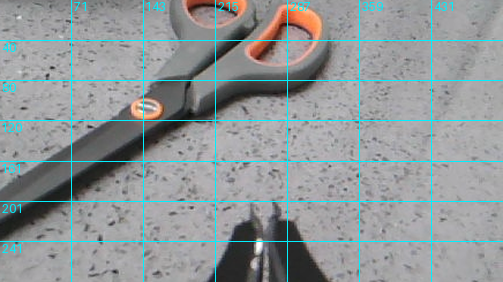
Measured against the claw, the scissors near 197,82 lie left.
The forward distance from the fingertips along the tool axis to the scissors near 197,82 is 0.13 metres.
